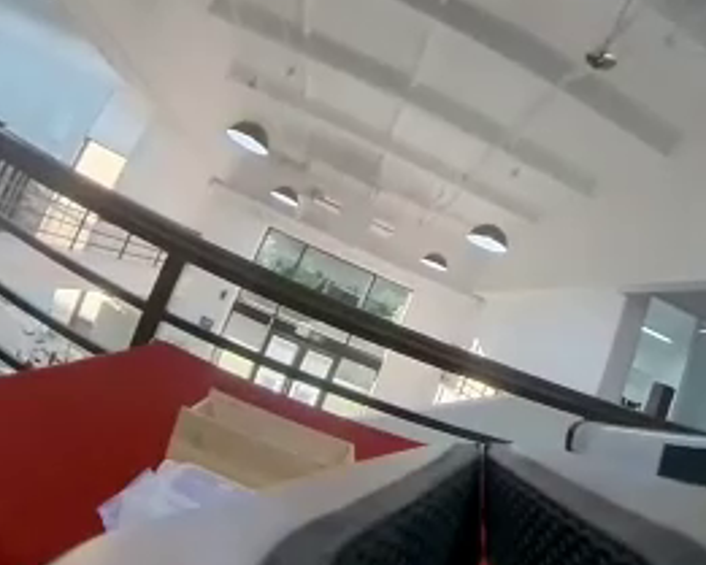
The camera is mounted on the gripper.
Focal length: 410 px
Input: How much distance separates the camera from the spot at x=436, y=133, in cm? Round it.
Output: Estimated at 536 cm.
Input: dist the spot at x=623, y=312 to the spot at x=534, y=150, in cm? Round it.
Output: Just about 233 cm.
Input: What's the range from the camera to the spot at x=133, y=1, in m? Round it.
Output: It's about 3.93 m away.
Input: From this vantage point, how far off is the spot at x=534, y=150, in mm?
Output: It's 4601 mm away.
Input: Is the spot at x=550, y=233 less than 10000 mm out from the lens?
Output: Yes.
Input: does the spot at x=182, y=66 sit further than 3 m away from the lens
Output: Yes.
